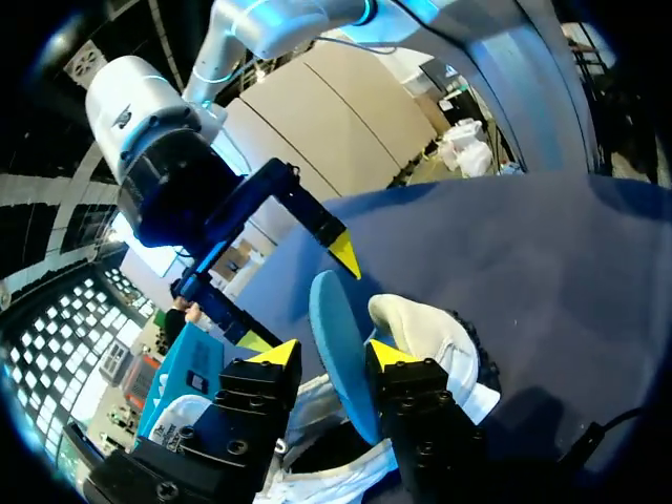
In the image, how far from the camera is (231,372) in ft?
0.249

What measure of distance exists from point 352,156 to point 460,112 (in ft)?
4.281

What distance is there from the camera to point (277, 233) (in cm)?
208.4

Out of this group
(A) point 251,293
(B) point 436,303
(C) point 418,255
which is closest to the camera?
(B) point 436,303

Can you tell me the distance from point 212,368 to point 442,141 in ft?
8.126

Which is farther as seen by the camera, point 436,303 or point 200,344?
point 200,344

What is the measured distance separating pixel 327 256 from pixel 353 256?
1.143 ft

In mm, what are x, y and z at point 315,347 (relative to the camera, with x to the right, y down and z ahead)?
(-29, 137, 319)

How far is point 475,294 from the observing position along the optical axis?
0.191 meters

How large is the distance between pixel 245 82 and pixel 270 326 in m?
6.147

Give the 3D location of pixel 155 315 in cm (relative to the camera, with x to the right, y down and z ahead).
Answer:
(-455.6, 149.0, 417.5)

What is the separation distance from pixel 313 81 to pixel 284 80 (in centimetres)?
30.9

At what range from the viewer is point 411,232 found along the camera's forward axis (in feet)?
1.129

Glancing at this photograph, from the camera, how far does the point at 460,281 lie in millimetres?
215

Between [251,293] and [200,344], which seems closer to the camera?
[200,344]

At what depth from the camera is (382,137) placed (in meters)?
2.209

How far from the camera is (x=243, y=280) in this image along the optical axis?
1662mm

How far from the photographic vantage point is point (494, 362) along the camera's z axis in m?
0.128

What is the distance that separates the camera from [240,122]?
1.663m

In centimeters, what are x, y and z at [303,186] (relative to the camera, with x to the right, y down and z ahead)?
(-29.3, -68.4, 205.7)

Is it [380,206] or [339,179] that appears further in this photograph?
[339,179]

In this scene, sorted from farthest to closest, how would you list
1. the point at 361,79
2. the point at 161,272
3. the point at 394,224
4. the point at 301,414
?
the point at 361,79 > the point at 161,272 > the point at 394,224 > the point at 301,414

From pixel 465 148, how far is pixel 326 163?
1375 mm
